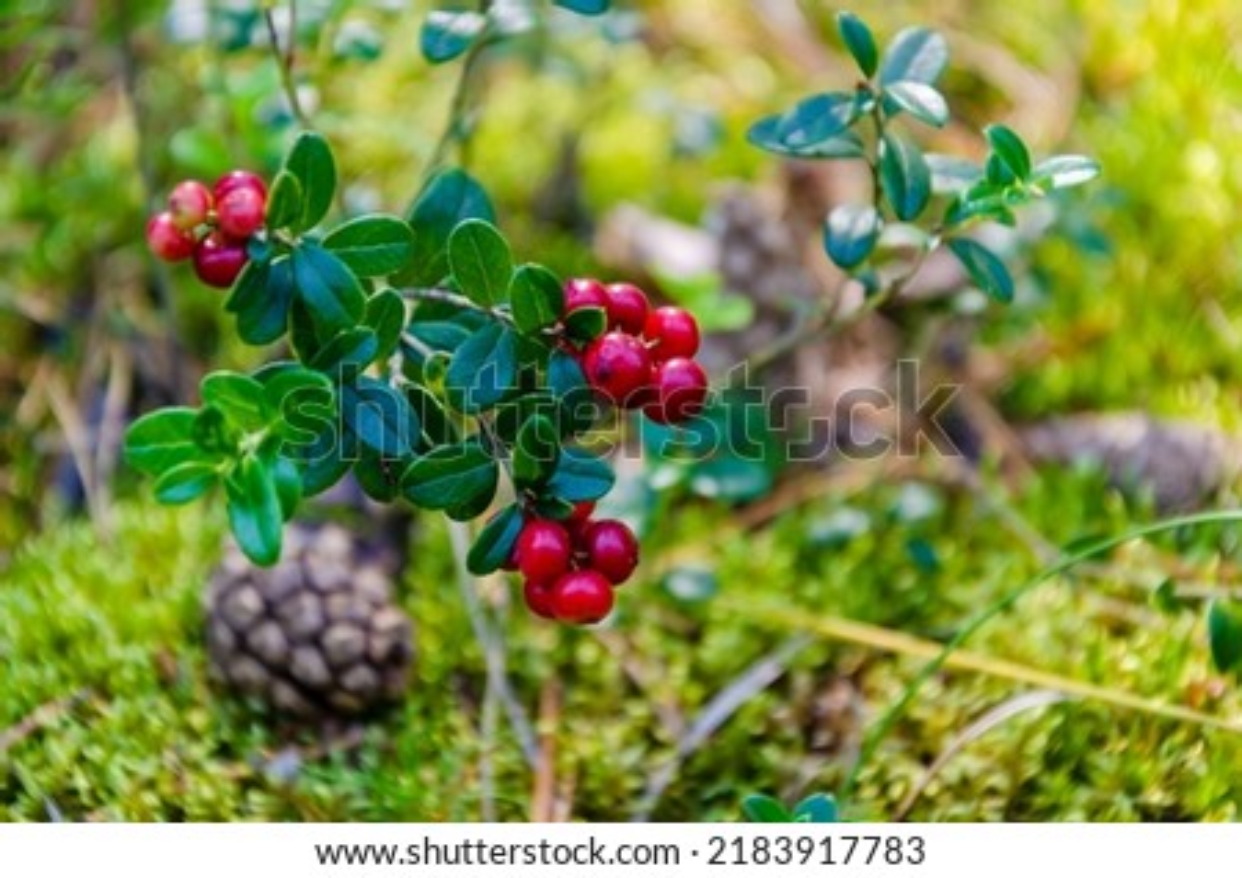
For a two-finger grasp, how wide is the cluster of red berries seen at (641,352) (millimeters)? 15
What's the green leaf seen at (442,222)'s width (millimeters)? 11
Quick one: depth of the cluster of red berries seen at (641,352) (millimeters)? 300
How long is the cluster of red berries seen at (641,352) physically (millimeters)? 22
